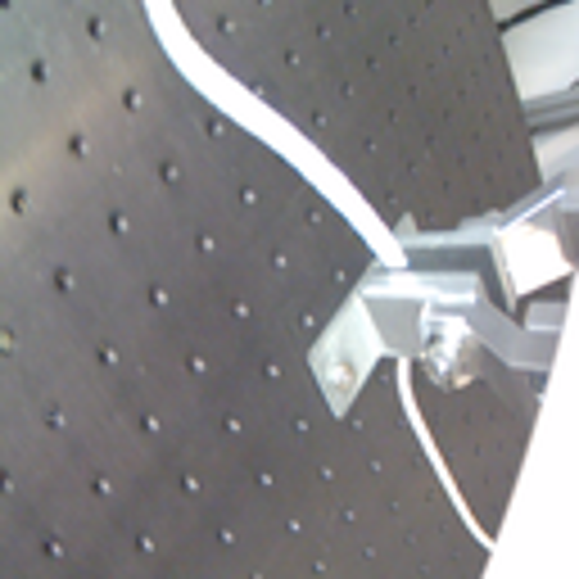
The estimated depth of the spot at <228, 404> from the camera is 18.4 cm.
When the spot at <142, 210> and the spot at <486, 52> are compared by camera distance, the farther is the spot at <486, 52>.
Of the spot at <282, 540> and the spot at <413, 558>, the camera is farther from the spot at <413, 558>.
